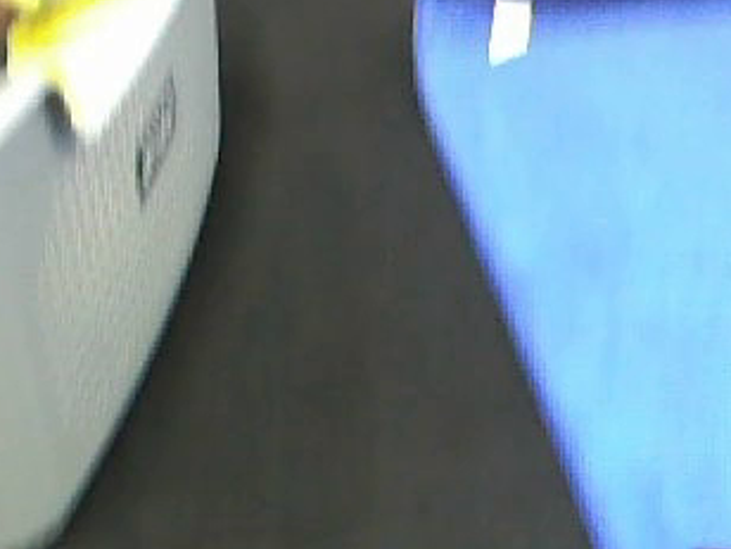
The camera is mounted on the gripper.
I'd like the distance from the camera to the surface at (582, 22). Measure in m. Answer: ~0.791 meters
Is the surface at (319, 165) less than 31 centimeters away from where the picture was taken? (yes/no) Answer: no
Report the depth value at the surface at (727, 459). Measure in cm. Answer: ~50.6 centimeters
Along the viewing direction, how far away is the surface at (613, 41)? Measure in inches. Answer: ~30.4 inches
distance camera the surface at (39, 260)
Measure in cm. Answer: ~39.6 centimeters
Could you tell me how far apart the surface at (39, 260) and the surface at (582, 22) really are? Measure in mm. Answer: ~497 millimeters
